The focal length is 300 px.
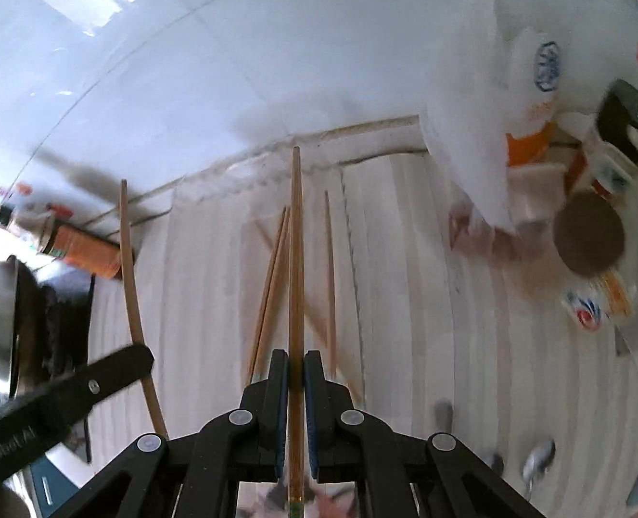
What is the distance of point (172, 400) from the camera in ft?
1.02

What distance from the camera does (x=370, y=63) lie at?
0.20m

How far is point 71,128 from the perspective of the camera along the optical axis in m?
0.21

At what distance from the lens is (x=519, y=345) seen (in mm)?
224

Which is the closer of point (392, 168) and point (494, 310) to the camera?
point (494, 310)

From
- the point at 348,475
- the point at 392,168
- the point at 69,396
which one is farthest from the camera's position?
the point at 392,168

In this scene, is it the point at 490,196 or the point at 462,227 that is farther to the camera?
the point at 462,227

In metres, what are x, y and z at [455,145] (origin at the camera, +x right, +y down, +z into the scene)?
(0.101, -0.085, 0.192)

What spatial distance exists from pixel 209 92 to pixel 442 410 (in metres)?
0.35

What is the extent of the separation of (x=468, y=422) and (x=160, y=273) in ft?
1.37

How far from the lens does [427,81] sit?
0.21 meters

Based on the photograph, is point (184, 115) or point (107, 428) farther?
point (107, 428)

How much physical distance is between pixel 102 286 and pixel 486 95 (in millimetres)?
579

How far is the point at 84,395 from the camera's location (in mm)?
95

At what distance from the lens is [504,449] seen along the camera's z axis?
19.5cm

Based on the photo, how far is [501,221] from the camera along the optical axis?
20.2cm

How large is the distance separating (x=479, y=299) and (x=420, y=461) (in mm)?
221

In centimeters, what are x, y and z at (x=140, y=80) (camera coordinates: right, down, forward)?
(-14.7, -15.8, 18.6)

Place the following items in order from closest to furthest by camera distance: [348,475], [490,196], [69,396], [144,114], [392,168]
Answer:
[348,475] → [69,396] → [490,196] → [144,114] → [392,168]

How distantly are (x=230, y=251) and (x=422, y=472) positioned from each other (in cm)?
32.2

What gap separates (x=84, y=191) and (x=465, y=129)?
466 millimetres

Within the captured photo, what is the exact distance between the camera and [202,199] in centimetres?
37.5

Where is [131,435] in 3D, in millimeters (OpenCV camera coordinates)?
(-275, 256, 314)
